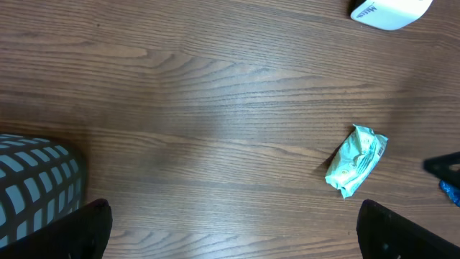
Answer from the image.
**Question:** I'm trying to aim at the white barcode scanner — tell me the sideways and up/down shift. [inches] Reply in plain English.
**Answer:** Move the gripper 9.0 inches to the right and 3.0 inches up.

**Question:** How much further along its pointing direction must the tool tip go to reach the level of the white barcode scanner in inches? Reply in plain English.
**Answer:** Something like 12.3 inches.

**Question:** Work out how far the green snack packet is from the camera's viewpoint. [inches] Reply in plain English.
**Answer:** Roughly 15.1 inches from the viewpoint.

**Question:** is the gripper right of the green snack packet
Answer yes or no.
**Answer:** no

